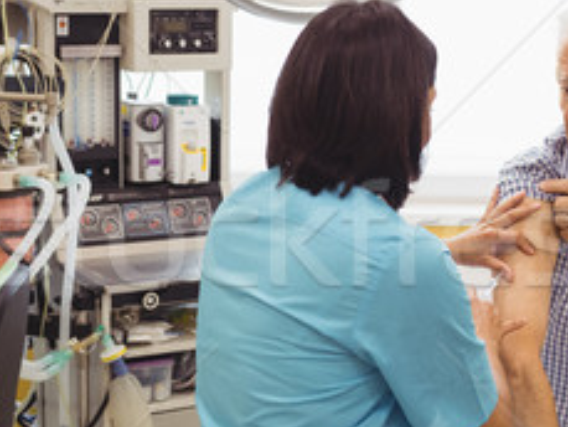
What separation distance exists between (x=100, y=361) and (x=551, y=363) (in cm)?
141

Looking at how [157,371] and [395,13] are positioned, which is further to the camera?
[157,371]

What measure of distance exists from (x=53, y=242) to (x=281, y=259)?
1.42m

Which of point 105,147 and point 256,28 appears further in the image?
point 256,28

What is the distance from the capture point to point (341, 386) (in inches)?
56.2

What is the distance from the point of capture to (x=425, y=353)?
1.44m

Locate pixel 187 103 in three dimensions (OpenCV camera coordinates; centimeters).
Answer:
(-23, -26, 323)

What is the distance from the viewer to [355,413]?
1448mm

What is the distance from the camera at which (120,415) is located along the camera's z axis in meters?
3.00

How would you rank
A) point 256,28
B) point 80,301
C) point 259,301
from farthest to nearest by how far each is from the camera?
point 256,28 > point 80,301 > point 259,301

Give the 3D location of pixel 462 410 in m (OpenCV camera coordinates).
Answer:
(0.20, 0.22, 1.47)

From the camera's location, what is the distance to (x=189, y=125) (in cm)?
319

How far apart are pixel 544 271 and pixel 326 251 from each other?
553mm

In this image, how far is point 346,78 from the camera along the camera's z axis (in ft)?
4.81

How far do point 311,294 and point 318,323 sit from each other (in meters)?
0.03

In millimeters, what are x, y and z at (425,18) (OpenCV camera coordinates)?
(423, -582, 3999)

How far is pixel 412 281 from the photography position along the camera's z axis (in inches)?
55.6

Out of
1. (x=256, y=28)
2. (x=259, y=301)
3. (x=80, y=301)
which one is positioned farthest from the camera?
(x=256, y=28)

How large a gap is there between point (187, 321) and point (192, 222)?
24cm

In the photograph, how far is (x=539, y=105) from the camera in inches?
160

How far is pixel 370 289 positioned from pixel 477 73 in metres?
2.65

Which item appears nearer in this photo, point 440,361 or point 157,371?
point 440,361

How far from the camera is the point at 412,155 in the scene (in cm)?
152
